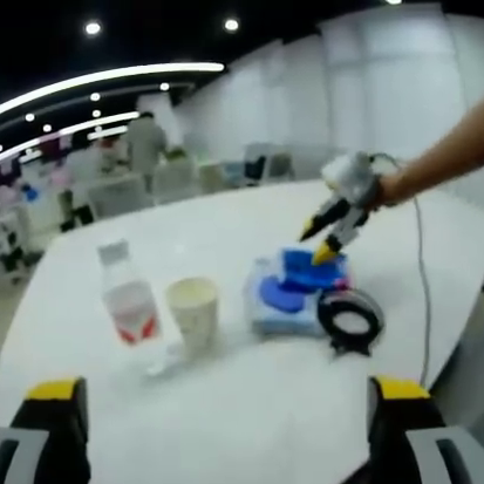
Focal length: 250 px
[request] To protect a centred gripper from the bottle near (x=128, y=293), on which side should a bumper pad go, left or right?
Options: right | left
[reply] left
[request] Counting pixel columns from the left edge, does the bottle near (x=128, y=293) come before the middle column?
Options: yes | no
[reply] yes
